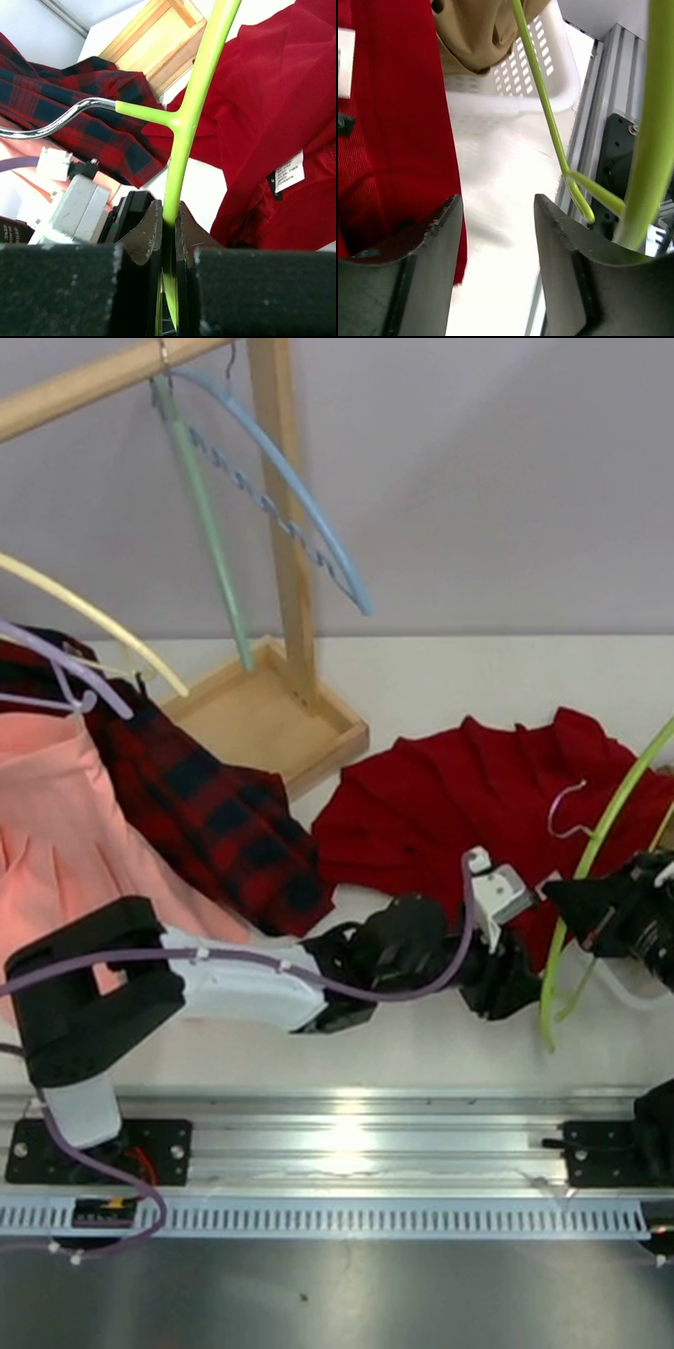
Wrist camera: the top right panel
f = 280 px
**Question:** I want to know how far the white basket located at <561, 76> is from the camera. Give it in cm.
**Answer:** 22.7 cm

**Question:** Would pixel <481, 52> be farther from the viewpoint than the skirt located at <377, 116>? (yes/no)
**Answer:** yes

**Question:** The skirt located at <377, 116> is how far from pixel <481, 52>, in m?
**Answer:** 0.097 m

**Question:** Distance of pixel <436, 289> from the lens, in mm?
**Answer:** 96 mm

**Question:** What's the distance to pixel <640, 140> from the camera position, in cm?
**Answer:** 6.6 cm

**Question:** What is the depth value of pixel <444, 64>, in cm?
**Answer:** 21.4 cm

